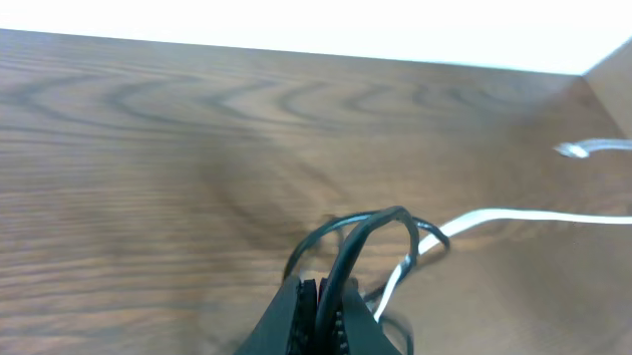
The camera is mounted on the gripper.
Is it the case that point (241, 313) lies farther from the camera than point (80, 31)? Return a boolean.
Answer: False
What distance is point (374, 328) from the camera at (centimeters)? Digits only.
Answer: 6.4
What distance separates point (564, 19) from the camera (centimeters)? Digits only.
Answer: 59.9
What is the distance between the camera and point (189, 124) (centimeters)? Digits only.
Answer: 39.2
How far into the scene is point (361, 328), counting from the camera (centimeters)? Digits only.
Answer: 6.4
